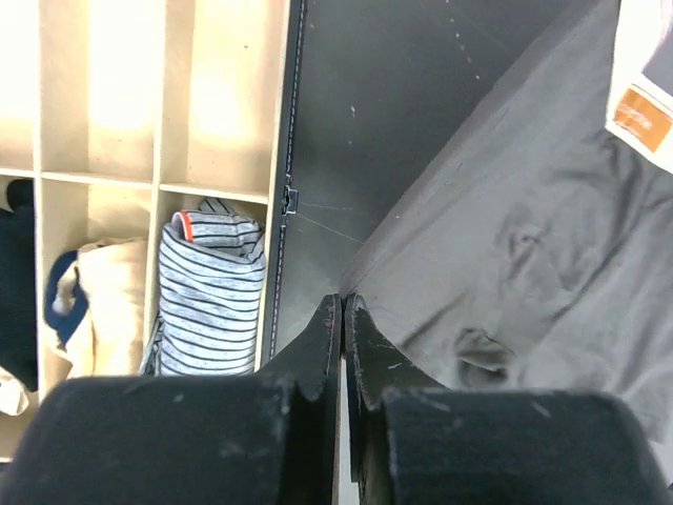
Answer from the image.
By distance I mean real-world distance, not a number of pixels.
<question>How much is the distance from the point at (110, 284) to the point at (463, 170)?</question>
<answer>0.217 m</answer>
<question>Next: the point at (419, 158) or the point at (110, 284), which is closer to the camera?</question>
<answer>the point at (110, 284)</answer>
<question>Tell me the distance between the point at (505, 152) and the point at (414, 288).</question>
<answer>0.103 m</answer>
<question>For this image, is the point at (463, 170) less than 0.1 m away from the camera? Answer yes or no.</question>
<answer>no</answer>
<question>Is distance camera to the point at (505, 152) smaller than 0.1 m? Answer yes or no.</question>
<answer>no</answer>
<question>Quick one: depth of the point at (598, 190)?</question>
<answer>0.267 m</answer>
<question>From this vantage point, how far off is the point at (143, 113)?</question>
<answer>0.240 m</answer>
